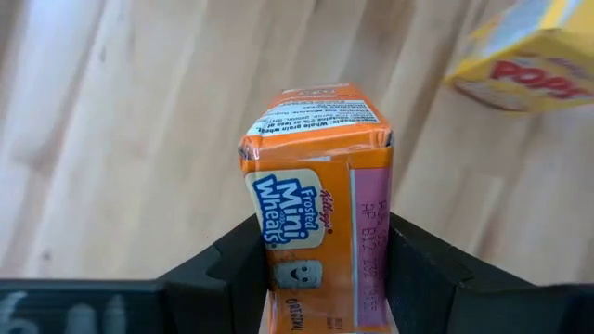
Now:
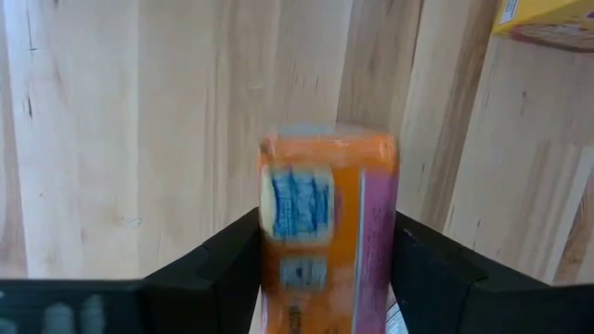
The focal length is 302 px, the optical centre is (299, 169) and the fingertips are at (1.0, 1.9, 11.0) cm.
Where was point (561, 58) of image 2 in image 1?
[481, 110]
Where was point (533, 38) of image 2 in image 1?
[465, 91]
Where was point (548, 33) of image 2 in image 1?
[472, 88]
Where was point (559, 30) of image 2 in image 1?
[477, 86]
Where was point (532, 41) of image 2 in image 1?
[464, 93]
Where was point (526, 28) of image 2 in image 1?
[459, 82]
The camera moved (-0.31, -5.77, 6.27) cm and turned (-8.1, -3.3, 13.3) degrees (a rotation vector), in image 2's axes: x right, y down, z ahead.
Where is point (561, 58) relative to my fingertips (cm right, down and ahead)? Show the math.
In image 1: (481, 110)
Lens distortion: small
With the camera's turn undone = (481, 110) rotated by (8.1, 3.3, -13.3) degrees = (490, 14)
Disparity in x = 490 - 561 = -71 px
Pixels from centre = 490 - 299 = 191 px
Depth = (focal length × move right - pixels from centre × move ahead) / disparity = (302 × (-0.31) - 191 × 6.27) / (-71) = (-93.62 - 1197.57) / (-71) = -1291.19 / (-71) = 18.2 cm
Right of the camera ≈ 16.1 cm
Down from the camera ≈ -6.8 cm
Offset = (right, down, depth) - fingertips = (16.1, -6.8, 18.2) - (1.0, 1.9, 11.0) = (15.1, -8.7, 7.2) cm
Is that point where the fingertips would close? no
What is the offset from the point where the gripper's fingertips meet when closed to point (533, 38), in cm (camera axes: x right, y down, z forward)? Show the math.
In image 1: (465, 91)
Lens distortion: small
With the camera's turn undone = (465, 91) rotated by (8.1, 3.3, -13.3) degrees = (469, -2)
Disparity in x = 469 - 533 = -64 px
Pixels from centre = 469 - 299 = 170 px
Depth = (focal length × move right - pixels from centre × move ahead) / disparity = (302 × (-0.31) - 170 × 6.27) / (-64) = (-93.62 - 1065.9) / (-64) = -1159.52 / (-64) = 18.1 cm
Right of the camera ≈ 14.3 cm
Down from the camera ≈ -8.0 cm
Offset = (right, down, depth) - fingertips = (14.3, -8.0, 18.1) - (1.0, 1.9, 11.0) = (13.3, -9.9, 7.1) cm
Is that point where the fingertips would close? no
